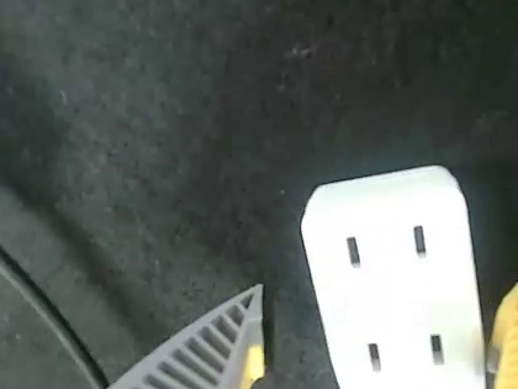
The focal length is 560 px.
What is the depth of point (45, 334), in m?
0.137
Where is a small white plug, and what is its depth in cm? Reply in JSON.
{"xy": [389, 240], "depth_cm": 10.1}
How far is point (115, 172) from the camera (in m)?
0.123
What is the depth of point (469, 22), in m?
0.106
